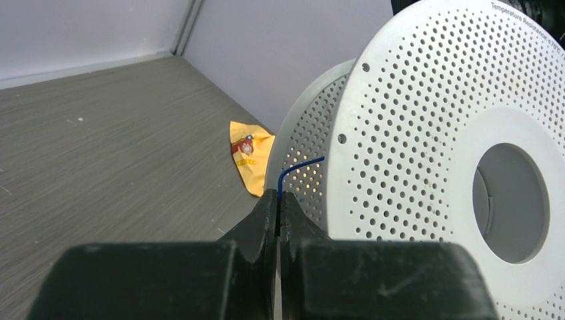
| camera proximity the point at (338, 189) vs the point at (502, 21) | point at (338, 189) |
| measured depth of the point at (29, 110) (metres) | 0.485 |
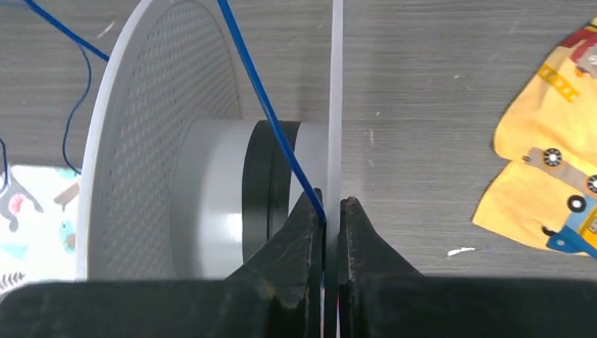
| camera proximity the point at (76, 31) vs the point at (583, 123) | point at (583, 123) |
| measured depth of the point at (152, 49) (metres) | 0.147 |
